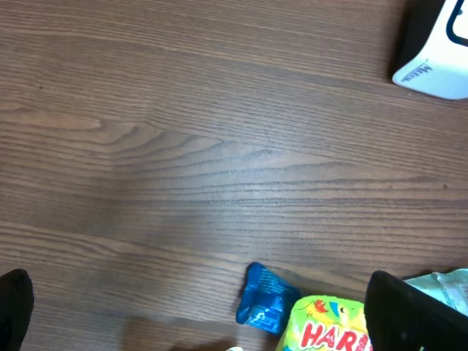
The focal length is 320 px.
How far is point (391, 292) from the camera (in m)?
0.08
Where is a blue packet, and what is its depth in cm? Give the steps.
Location: (270, 296)
Edges: (260, 328), (276, 275)
Size in pixels = √((276 - 260)² + (328 - 275)²) = 55 px
Actual size ≈ 5.4 cm
Depth = focal length · actual size / size in pixels = 320 · 5.4 / 55 = 31.4 cm
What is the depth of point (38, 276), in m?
0.33
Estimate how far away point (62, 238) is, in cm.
33.1
